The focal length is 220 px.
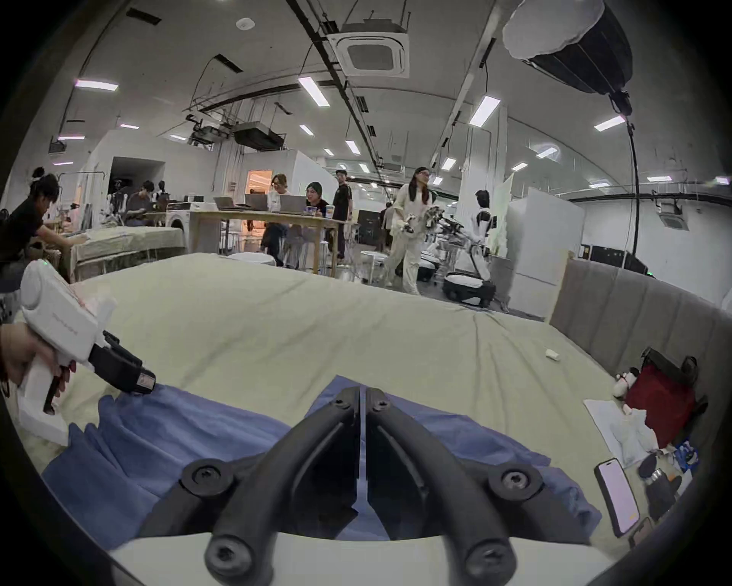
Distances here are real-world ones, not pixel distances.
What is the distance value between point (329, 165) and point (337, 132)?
4.885ft

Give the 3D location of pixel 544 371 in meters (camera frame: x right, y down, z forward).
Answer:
(0.459, 0.202, 0.410)

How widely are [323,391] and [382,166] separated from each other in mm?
8884

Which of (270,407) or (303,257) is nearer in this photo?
(270,407)

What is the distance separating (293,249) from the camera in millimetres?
2536

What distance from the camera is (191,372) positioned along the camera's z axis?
10.09 inches

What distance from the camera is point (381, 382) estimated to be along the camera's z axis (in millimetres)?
343

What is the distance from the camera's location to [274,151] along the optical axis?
5909 millimetres

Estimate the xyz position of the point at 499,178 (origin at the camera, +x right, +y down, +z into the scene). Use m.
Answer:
(3.491, -3.014, 4.485)

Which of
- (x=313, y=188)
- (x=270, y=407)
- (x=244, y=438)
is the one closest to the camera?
(x=244, y=438)

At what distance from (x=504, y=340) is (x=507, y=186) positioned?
3.456m

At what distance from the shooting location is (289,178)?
238.04 inches

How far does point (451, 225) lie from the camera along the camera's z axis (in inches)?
96.54

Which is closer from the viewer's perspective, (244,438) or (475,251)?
(244,438)

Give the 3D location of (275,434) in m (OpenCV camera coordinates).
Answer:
(-0.108, 0.167, 0.207)

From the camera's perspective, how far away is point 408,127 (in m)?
6.034

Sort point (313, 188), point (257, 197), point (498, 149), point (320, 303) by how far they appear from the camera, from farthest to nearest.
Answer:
point (498, 149) → point (313, 188) → point (257, 197) → point (320, 303)

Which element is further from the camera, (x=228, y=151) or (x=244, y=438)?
(x=228, y=151)

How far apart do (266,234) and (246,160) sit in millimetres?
6195

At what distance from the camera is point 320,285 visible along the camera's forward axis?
0.820 metres

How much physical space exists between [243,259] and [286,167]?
642.0cm

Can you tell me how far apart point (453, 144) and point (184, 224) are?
7.489 m

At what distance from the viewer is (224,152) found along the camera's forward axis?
17.512 feet
